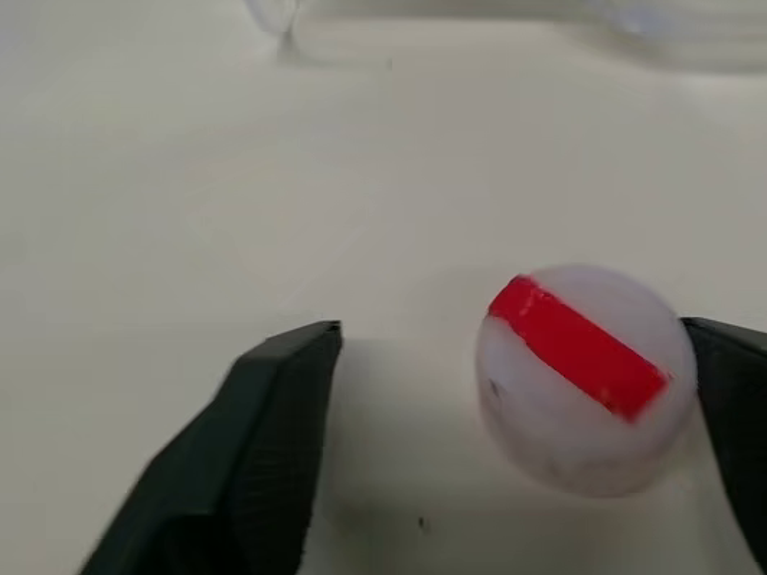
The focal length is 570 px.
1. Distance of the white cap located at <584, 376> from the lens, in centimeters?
Estimated at 8.4 centimeters.
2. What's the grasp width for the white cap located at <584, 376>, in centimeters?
Roughly 3.4 centimeters.
